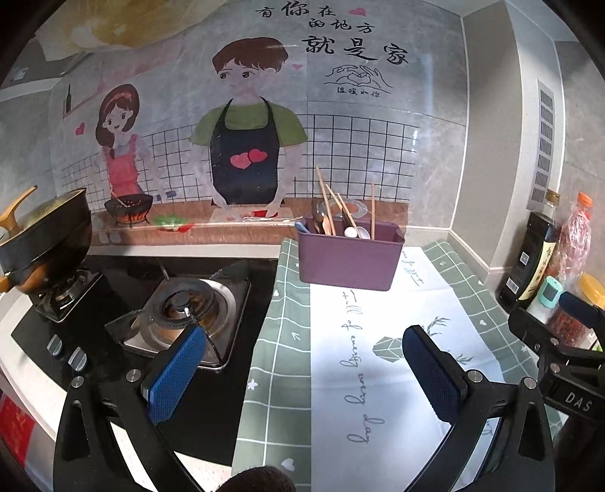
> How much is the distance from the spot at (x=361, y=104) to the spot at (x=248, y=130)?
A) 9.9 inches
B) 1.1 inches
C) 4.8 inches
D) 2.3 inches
A
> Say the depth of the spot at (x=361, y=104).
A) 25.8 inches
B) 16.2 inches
B
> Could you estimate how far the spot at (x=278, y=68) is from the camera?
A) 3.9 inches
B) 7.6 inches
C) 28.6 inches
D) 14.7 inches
D
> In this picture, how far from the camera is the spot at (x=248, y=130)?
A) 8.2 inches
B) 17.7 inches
B
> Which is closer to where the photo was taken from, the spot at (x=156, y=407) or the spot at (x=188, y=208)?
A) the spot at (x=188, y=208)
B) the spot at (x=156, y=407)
B
